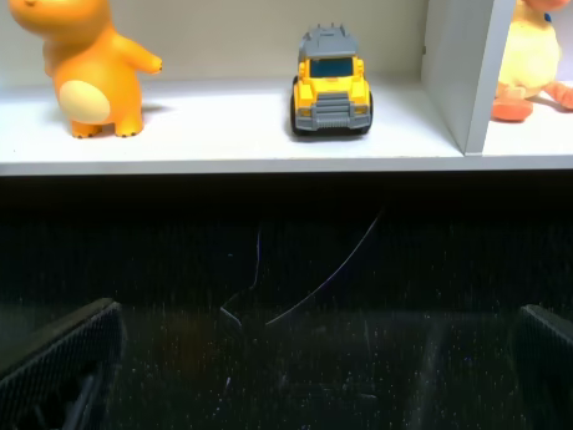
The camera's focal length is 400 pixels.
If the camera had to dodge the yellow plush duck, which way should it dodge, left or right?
Left.
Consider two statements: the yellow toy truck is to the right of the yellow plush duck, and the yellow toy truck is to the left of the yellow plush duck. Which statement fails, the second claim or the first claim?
The first claim.
